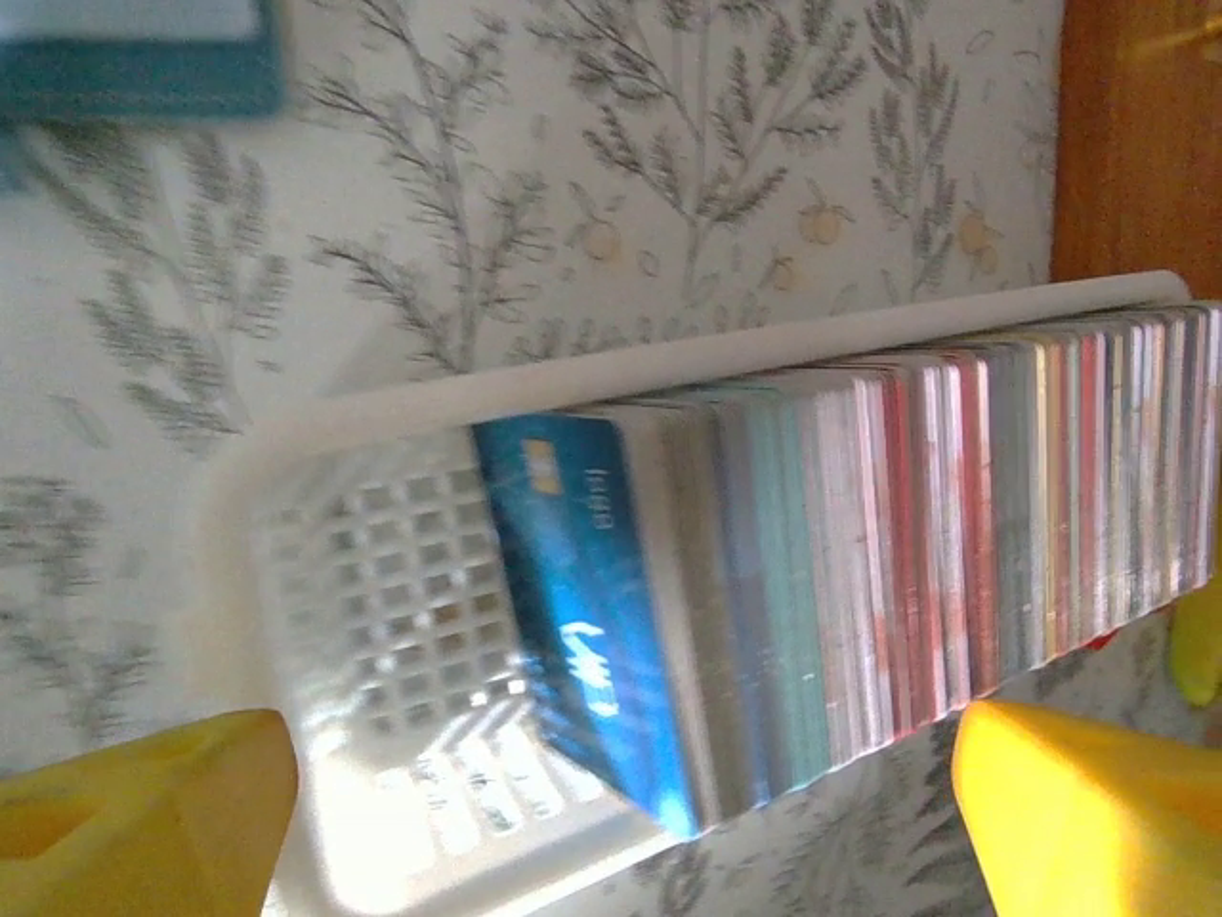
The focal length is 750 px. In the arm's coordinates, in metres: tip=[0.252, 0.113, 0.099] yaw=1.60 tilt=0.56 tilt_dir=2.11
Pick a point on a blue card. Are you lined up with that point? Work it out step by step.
Blue card: pixel (575, 612)
Where the gripper would land: (440, 562)
Offset right in the picture ≈ 0.019 m
Offset up in the picture ≈ -0.006 m
Picture right, in the arm's axes = (cos(yaw), sin(yaw)) = (cos(1.60), sin(1.60)) = (-0.029, 1.000)
Picture up, in the arm's axes = (-sin(yaw), cos(yaw)) = (-1.000, -0.029)
Move = offset right * picture right + offset up * picture up = 0.019 * (-0.029, 1.000) + (-0.006) * (-1.000, -0.029) = (0.005, 0.019) m
Target = tip + move = (0.252, 0.113) + (0.005, 0.019) = (0.257, 0.132) m
Length of the move = sqrt(0.005^2 + 0.019^2) = 0.01965 m
Lined up (within 0.02 m)? 0.01965 < 0.02, so yes
